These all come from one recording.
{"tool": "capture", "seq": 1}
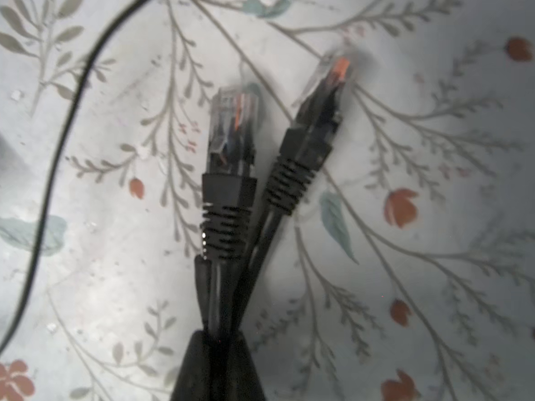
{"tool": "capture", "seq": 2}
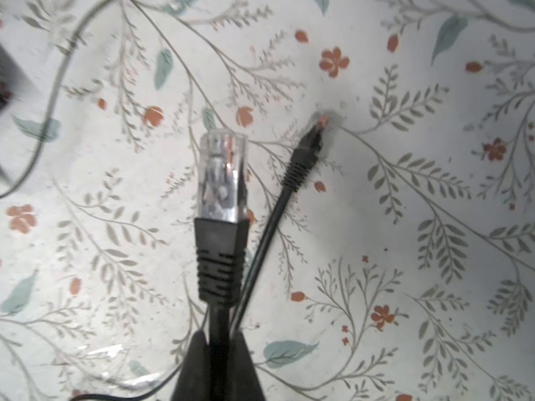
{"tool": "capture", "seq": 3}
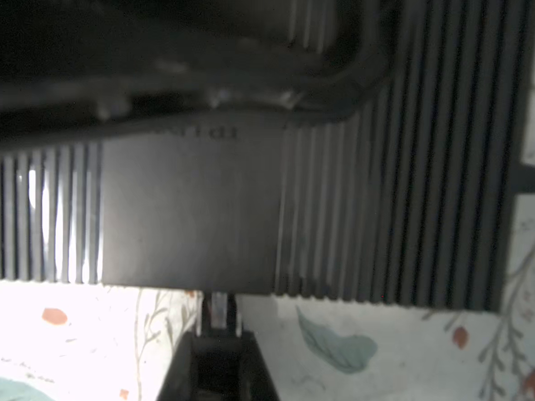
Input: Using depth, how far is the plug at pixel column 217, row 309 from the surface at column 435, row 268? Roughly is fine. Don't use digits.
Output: Five centimetres.
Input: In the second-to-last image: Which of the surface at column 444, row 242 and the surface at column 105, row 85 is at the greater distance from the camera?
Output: The surface at column 444, row 242.
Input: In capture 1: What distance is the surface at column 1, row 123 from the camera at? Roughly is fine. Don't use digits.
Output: Nine centimetres.
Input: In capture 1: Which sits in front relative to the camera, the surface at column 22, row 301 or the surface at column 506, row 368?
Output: The surface at column 22, row 301.
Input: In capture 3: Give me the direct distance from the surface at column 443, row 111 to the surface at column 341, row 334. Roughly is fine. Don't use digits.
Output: Seven centimetres.
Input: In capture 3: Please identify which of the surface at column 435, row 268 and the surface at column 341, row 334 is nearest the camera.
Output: The surface at column 435, row 268.
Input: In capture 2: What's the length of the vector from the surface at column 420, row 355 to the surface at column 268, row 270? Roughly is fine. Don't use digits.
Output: Ten centimetres.
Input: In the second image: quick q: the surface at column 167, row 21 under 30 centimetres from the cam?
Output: Yes.
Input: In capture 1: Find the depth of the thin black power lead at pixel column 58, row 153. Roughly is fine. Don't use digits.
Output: Nine centimetres.
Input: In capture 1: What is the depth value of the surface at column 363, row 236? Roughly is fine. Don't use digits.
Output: Ten centimetres.
